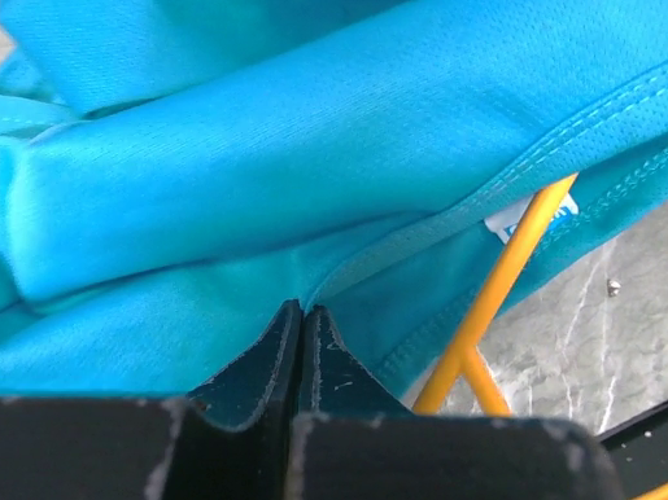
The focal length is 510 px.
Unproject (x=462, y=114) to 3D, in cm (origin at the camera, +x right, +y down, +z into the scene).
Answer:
(3.5, -3.7, 13.8)

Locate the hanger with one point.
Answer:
(502,280)

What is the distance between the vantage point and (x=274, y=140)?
0.15 m

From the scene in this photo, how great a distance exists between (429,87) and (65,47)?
0.429 feet

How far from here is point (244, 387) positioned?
0.08m

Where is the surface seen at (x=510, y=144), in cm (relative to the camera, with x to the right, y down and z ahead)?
(4.8, -2.9, 13.8)

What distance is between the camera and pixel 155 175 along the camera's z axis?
16.3 centimetres

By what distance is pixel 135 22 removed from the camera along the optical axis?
0.580 ft

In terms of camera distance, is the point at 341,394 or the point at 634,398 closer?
the point at 341,394

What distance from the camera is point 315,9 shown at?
185 mm

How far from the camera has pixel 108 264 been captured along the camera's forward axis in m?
0.18

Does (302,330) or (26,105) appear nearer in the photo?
(302,330)

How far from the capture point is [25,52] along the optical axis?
0.18 m

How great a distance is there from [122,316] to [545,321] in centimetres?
20.5

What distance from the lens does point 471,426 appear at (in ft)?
0.11

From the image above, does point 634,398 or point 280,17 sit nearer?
point 280,17

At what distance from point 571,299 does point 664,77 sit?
0.544ft

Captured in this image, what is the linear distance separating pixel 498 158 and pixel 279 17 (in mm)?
101
